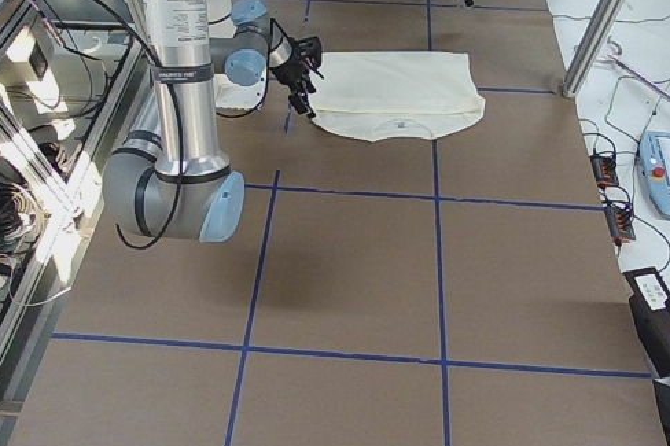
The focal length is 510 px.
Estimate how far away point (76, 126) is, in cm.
233.7
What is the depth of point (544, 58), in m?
1.54
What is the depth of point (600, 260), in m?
1.14
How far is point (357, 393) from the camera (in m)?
0.97
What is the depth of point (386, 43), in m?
1.58
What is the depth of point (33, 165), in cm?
186.5
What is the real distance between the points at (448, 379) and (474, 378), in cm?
5.2
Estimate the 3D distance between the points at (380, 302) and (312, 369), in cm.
20.1
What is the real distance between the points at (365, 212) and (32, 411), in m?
0.78
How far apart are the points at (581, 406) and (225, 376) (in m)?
0.68
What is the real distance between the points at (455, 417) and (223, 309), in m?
0.51
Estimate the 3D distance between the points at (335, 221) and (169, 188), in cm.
49.2
